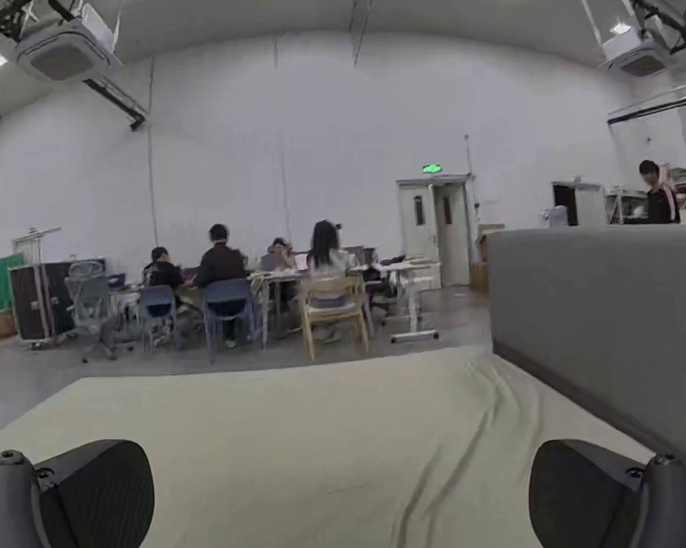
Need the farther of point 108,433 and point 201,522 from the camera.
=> Point 108,433.
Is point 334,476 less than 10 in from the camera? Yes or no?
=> No.
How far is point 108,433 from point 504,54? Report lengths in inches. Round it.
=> 356 in.
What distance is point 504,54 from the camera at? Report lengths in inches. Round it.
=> 246 in.
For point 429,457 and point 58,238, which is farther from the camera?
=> Point 58,238.
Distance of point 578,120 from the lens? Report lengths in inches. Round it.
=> 260 in.
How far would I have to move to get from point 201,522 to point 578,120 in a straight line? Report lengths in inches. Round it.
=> 384 in.
